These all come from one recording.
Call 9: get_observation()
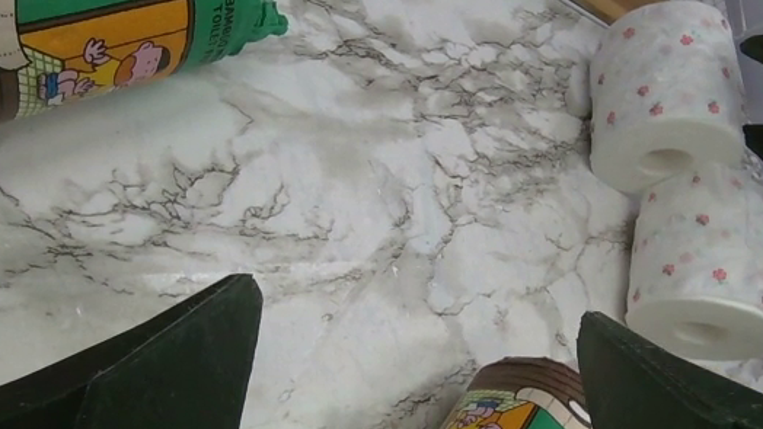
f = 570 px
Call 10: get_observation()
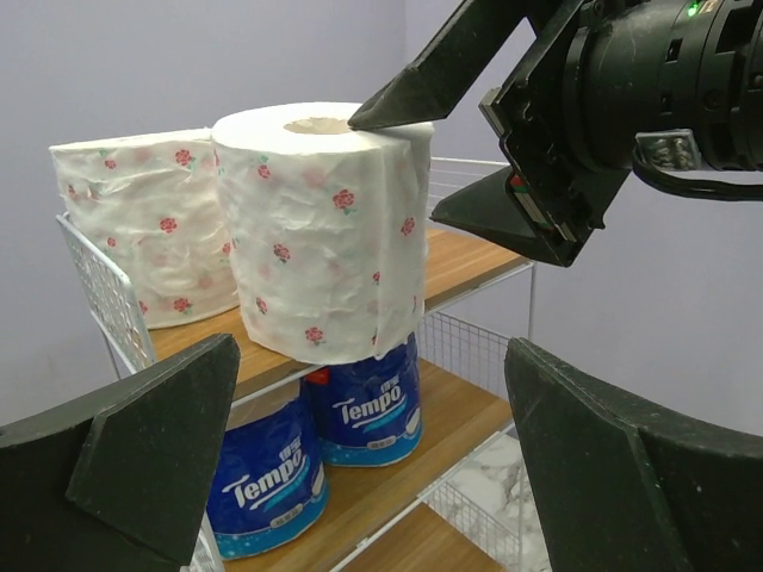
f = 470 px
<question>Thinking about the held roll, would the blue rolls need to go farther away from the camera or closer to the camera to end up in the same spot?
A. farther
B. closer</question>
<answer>B</answer>
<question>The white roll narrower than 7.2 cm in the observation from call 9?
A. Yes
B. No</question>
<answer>B</answer>
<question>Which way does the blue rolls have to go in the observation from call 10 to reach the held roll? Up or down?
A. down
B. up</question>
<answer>B</answer>
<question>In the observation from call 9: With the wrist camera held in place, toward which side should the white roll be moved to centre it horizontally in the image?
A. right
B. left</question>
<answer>B</answer>
